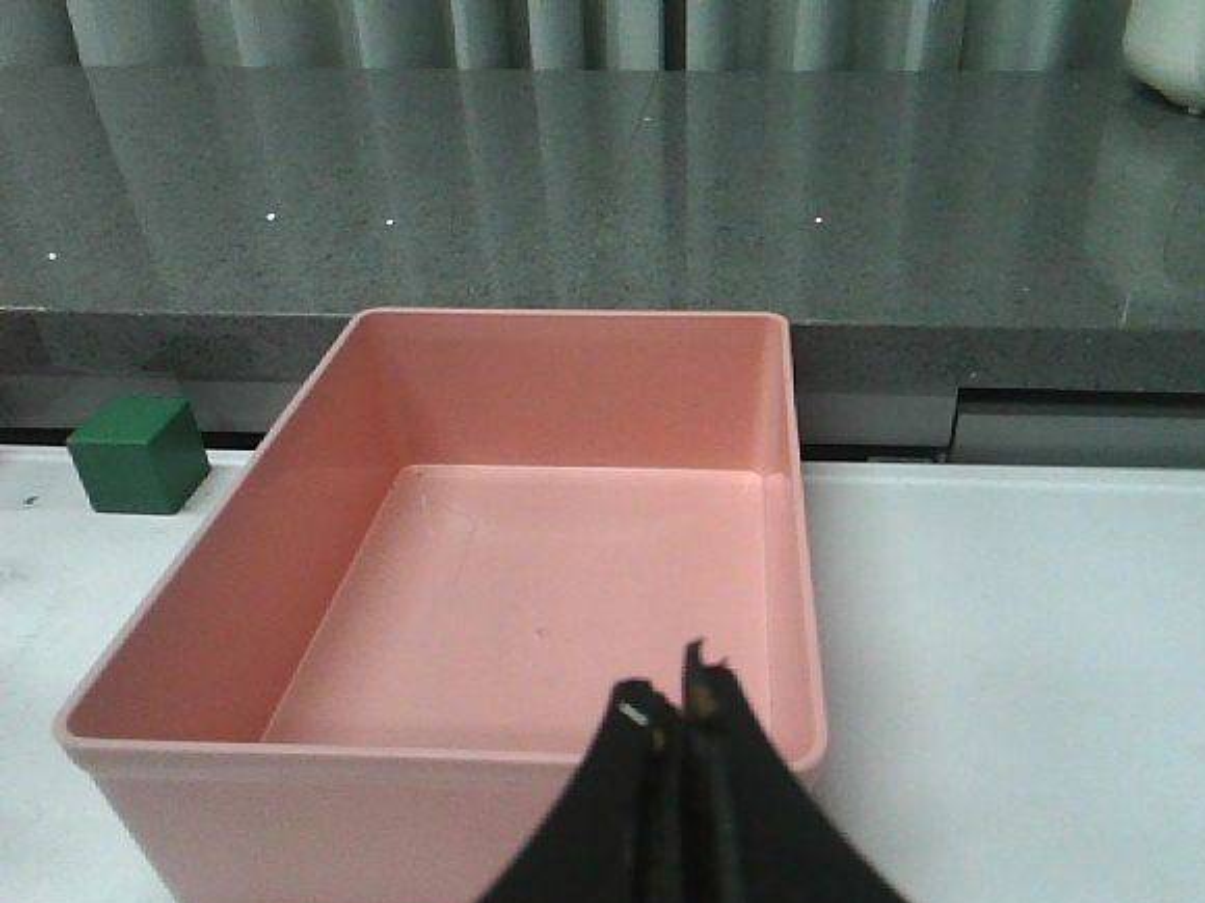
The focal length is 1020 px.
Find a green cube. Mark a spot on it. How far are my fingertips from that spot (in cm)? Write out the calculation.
Where the fingertips would meet: pixel (684, 754), depth ≈ 11.7 cm
Green cube: pixel (140, 457), depth ≈ 56.8 cm
Ahead = object depth - fingertip depth = 56.8 - 11.7 = 45.1 cm
Right of the fingertips ≈ -28.8 cm
Down from the fingertips ≈ -4.1 cm
Straight-line distance = sqrt(ahead^2 + right^2 + down^2) = sqrt(45.1^2 + (-28.8)^2 + (-4.1)^2) = 53.7 cm
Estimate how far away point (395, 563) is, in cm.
53.9
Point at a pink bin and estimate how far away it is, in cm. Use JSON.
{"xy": [495, 513], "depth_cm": 57.6}
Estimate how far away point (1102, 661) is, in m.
0.479
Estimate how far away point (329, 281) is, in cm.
63.5
